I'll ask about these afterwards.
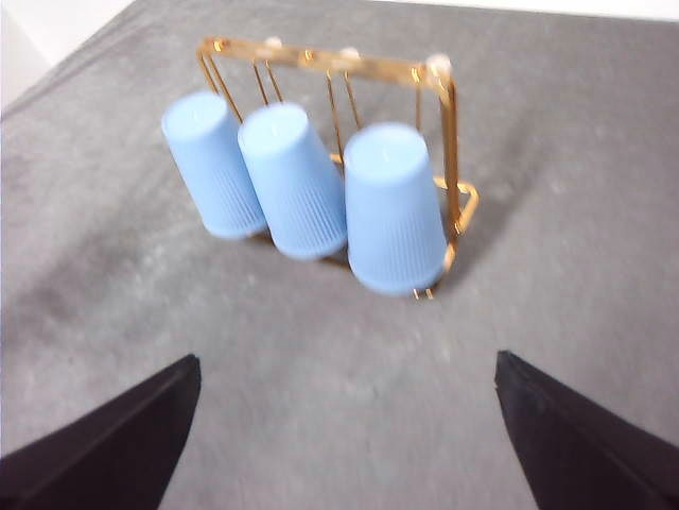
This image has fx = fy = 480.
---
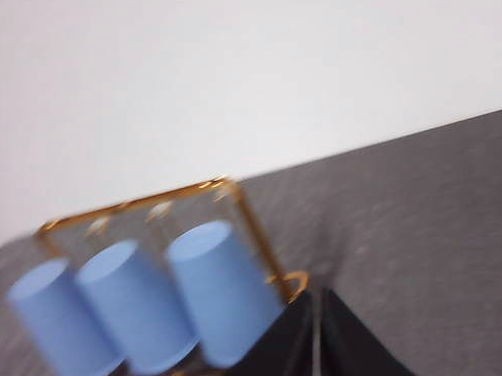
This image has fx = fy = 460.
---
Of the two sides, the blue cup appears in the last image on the left.
